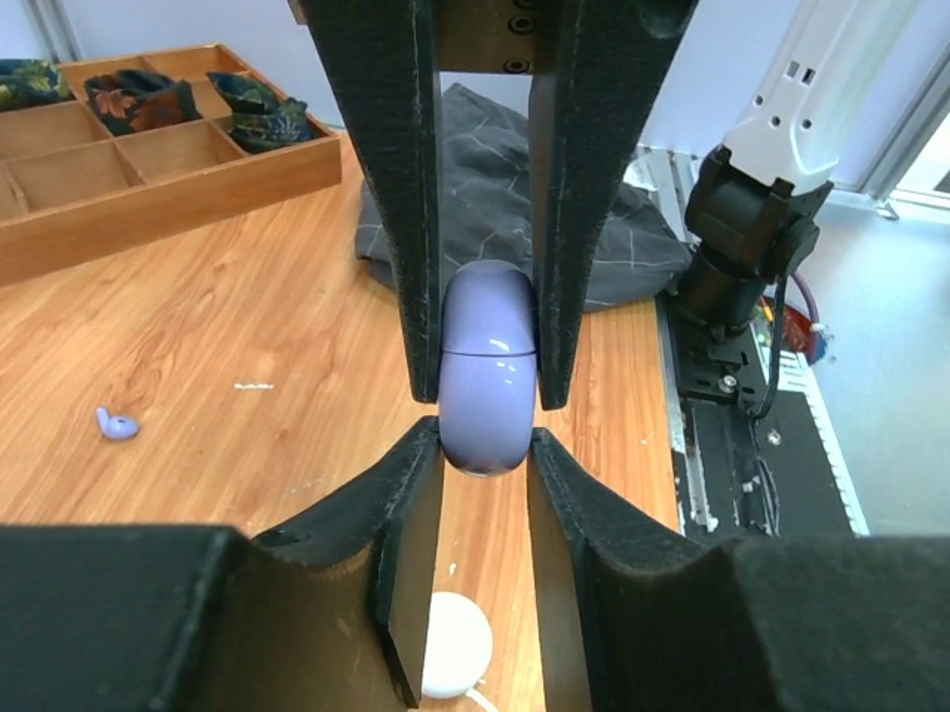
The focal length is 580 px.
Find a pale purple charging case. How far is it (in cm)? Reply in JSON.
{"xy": [490, 362], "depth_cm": 11.1}
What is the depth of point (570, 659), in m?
0.062
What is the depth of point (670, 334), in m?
0.489
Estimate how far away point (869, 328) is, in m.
0.528
